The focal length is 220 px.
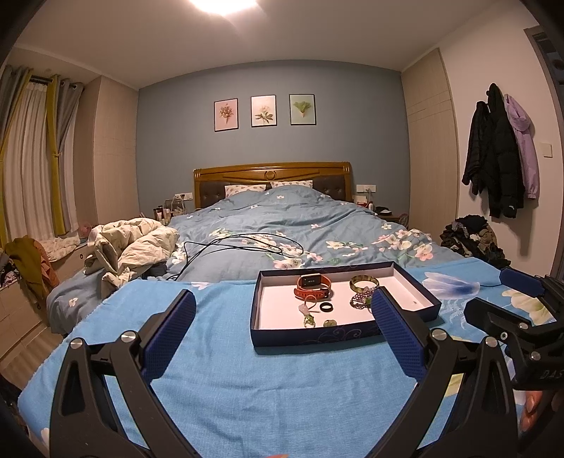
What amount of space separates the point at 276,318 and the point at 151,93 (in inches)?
129.09

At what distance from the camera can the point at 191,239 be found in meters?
1.115

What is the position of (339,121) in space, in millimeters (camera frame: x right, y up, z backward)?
(664, 1262, -2285)

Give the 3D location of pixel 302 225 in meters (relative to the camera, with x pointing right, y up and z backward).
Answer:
(0.122, 0.018, -1.330)

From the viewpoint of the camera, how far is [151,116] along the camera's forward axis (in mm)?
2252

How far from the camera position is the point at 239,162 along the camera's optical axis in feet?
7.942

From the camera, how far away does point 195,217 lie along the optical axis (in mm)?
1714

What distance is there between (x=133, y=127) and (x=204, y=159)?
49.26 inches

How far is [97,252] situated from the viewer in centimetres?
52.5

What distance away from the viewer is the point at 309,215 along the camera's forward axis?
1452 millimetres

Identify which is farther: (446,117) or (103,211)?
(103,211)

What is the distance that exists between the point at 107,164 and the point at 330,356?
9.109 ft

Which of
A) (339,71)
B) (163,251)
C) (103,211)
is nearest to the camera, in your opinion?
(163,251)

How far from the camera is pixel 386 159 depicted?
7.813ft

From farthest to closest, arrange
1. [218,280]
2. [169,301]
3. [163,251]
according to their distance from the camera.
1. [163,251]
2. [218,280]
3. [169,301]

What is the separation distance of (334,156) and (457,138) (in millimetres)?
1435

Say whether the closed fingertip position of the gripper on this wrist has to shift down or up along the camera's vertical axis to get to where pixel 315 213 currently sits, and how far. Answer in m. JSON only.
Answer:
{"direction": "up", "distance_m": 0.140}

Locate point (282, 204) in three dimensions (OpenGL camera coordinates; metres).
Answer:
(-0.001, 0.193, -1.784)

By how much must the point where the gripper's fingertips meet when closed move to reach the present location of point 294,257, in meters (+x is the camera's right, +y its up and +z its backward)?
(0.044, -0.078, -0.716)

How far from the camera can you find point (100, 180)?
1.747 metres

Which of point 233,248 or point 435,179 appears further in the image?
point 435,179

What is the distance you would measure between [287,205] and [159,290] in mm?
1435

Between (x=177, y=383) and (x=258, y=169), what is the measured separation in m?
2.352

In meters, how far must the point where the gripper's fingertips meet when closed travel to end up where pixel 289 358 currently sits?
0.173

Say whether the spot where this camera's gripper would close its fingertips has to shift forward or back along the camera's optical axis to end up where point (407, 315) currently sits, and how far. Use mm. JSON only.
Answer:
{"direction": "back", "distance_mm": 56}

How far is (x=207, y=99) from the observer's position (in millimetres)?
2224

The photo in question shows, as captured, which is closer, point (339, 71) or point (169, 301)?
point (169, 301)
